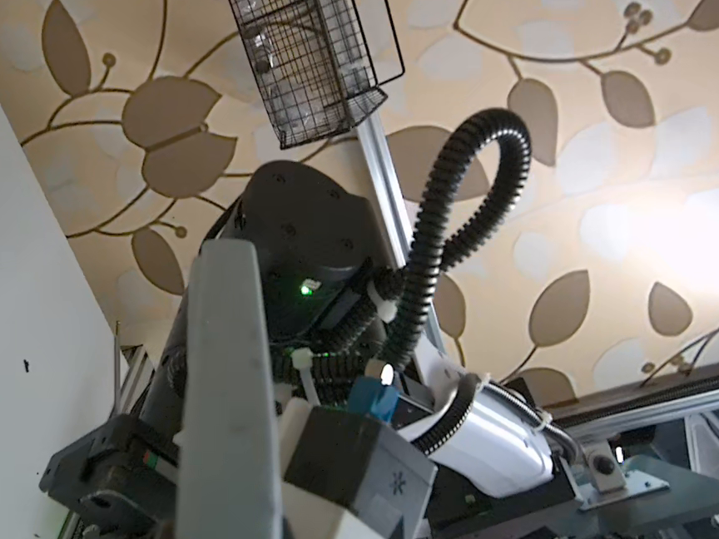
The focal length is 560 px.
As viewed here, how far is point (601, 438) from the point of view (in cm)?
91.5

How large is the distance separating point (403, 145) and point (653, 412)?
1.635ft

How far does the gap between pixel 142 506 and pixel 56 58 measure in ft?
2.060

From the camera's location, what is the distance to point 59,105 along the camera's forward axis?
647 mm

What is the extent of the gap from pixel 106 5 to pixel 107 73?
7.7 cm

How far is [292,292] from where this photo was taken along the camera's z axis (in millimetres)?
229

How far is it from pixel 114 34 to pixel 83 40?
0.041 meters

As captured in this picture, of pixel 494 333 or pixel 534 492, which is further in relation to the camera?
pixel 494 333

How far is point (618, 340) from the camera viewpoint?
86.9 cm

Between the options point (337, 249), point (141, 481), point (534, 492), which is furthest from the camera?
point (534, 492)

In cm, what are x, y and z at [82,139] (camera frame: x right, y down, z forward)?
(-36.6, -16.1, 66.9)

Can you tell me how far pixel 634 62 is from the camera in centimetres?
71.9

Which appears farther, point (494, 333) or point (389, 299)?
point (494, 333)

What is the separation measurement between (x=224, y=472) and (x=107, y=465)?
0.494ft

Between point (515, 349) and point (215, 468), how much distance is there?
0.825m

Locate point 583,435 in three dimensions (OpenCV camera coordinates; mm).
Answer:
(300, 216, 903)

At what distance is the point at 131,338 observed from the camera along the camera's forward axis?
0.792 meters

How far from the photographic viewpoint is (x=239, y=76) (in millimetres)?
667

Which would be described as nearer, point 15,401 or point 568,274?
point 15,401

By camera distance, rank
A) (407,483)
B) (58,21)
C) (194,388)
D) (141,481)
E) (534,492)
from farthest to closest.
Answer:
(58,21)
(534,492)
(141,481)
(407,483)
(194,388)

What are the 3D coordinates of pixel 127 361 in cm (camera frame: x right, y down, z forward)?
(-33.6, 12.6, 76.1)

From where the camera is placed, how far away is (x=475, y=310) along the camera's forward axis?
82.6 centimetres

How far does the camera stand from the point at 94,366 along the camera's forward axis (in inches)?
25.40
